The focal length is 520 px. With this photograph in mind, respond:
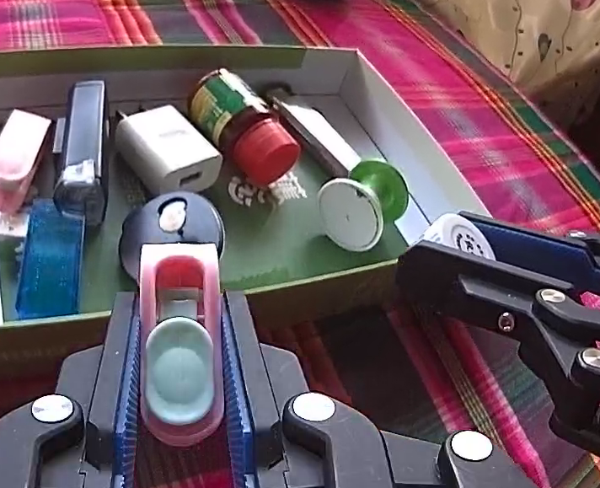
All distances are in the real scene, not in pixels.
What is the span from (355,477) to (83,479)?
40 millimetres

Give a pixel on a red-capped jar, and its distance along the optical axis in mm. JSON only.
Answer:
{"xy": [243, 124], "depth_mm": 233}

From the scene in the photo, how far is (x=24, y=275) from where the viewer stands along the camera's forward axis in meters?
0.161

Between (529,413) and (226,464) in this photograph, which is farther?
(529,413)

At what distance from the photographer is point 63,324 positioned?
138mm

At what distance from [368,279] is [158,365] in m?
0.108

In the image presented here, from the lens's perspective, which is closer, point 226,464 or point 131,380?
point 131,380

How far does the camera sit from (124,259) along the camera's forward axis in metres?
0.189

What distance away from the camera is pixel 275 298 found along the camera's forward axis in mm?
177

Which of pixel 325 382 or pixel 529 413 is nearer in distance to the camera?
pixel 325 382

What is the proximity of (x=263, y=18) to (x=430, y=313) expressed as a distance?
0.261 metres

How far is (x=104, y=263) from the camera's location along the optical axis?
0.193m

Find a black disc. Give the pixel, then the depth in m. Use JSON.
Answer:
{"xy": [173, 229], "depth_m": 0.188}

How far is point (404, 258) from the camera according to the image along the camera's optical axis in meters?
0.148

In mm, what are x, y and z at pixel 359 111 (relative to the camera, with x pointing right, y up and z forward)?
(38, 80, 312)

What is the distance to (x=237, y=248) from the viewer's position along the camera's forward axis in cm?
22.2

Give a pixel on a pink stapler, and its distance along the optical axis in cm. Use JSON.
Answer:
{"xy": [14, 158], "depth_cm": 17.9}

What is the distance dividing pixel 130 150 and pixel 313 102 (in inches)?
5.24

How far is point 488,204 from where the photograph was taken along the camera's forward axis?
1.022 feet

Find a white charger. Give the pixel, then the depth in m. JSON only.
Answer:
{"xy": [166, 148], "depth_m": 0.214}

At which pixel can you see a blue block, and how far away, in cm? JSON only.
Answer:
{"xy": [49, 266], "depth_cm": 16.6}

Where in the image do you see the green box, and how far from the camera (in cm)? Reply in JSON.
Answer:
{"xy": [8, 350], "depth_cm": 13.7}

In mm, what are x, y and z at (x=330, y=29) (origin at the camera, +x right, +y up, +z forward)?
(31, 172, 399)
